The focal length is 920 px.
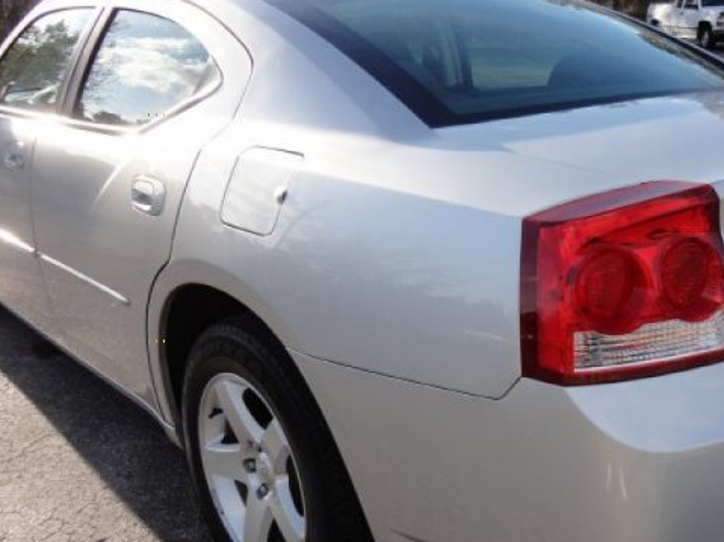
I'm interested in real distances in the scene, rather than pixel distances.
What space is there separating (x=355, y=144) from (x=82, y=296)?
1.35 m

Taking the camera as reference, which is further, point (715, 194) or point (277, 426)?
point (277, 426)

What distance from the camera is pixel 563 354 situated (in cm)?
156

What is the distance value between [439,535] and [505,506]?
0.70 feet

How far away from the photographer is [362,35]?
2.41m

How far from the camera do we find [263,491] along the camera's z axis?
2312 mm

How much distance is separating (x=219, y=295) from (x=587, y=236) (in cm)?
108

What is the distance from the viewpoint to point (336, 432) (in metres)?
1.96

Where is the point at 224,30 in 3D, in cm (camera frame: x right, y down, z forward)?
(-37, -66, 257)

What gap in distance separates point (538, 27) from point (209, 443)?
1.56 m

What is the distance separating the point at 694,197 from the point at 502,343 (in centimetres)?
43

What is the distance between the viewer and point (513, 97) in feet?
7.51

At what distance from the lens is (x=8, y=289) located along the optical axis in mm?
3766

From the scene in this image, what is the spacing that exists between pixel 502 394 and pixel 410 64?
1033 mm

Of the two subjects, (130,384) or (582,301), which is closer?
(582,301)

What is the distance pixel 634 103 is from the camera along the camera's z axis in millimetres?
2254

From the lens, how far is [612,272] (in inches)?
62.4

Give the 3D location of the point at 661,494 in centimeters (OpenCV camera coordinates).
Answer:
(50, 38, 150)

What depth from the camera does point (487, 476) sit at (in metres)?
1.67

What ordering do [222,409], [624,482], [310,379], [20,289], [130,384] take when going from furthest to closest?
[20,289], [130,384], [222,409], [310,379], [624,482]

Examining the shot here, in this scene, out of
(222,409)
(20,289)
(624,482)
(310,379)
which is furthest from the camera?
(20,289)

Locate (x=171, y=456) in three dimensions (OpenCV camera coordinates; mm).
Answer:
(-657, 647, 3279)

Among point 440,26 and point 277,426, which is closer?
point 277,426
